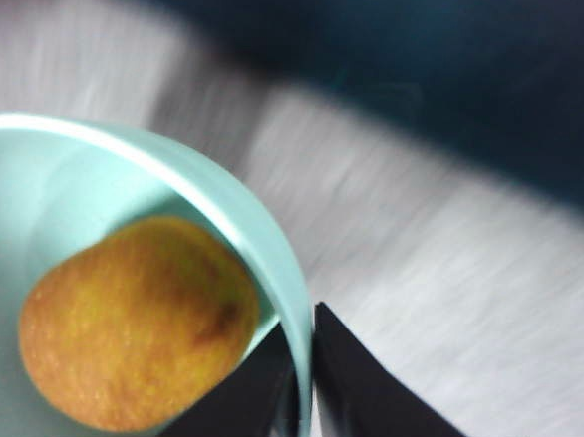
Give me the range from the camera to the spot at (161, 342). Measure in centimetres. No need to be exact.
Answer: approximately 12 centimetres
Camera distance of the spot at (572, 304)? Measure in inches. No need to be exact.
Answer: approximately 7 inches
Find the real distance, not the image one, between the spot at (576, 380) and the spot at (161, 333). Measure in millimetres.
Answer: approximately 169 millimetres
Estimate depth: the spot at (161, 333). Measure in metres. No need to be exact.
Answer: approximately 0.12 metres
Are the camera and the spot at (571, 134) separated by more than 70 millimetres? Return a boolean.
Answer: true
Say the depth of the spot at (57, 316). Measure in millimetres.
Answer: approximately 119 millimetres
